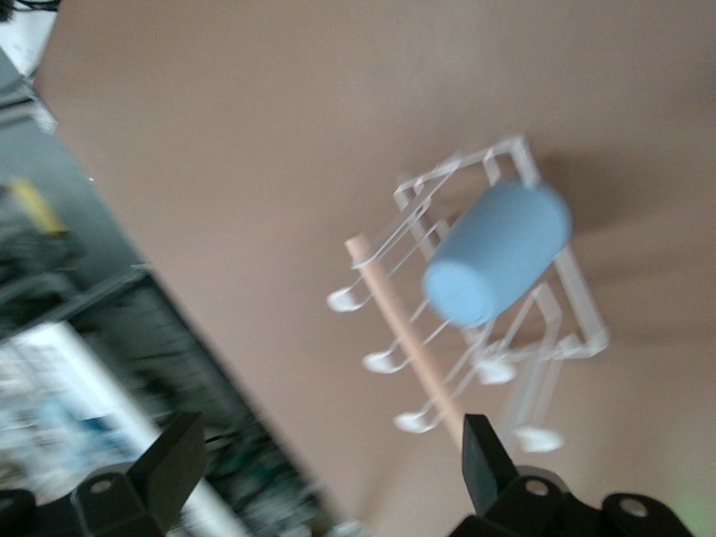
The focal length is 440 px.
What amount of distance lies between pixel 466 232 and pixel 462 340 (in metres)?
0.266

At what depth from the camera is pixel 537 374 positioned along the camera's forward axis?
446mm

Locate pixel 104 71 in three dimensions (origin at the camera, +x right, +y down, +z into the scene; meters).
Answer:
(-0.353, -0.274, 0.611)

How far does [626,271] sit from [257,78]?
0.417m

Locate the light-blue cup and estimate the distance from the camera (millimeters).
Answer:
(499, 252), 281 millimeters

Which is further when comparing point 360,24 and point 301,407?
point 301,407

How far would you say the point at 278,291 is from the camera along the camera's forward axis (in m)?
0.675

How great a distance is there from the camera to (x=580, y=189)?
36.5cm

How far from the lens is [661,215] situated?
13.52 inches

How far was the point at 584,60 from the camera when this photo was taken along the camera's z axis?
317 millimetres

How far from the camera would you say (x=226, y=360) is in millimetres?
902

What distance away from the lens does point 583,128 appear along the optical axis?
340mm

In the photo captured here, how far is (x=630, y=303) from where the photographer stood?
0.394 m

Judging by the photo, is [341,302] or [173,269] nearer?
[341,302]

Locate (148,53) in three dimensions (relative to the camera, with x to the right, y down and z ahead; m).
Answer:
(-0.261, -0.268, 0.547)

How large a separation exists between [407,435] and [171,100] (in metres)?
0.603

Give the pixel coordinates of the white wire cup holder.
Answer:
[583,296]

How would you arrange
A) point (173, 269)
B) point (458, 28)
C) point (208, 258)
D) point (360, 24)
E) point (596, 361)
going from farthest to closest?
point (173, 269) > point (208, 258) > point (596, 361) > point (360, 24) > point (458, 28)

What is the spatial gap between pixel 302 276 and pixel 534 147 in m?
0.362
